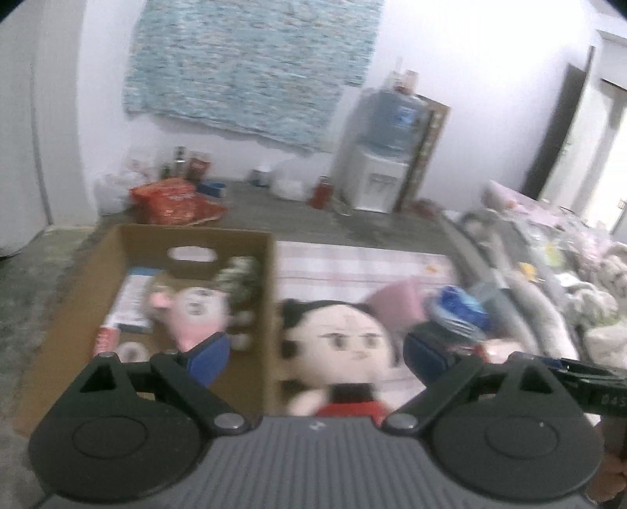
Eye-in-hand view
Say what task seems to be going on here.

Sorting toys into a box

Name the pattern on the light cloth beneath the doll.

Plaid

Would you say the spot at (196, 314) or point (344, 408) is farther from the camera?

The spot at (196, 314)

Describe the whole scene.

A black gripper with two blue-padded jaws reaches over a light cloth with a plush doll on it, beside an open cardboard box holding a pink toy and other items. A pile of soft items lies to the right. Behind them, a water dispenser and some bags sit on a grey floor against a white wall with a blue mottled cloth hanging on it.

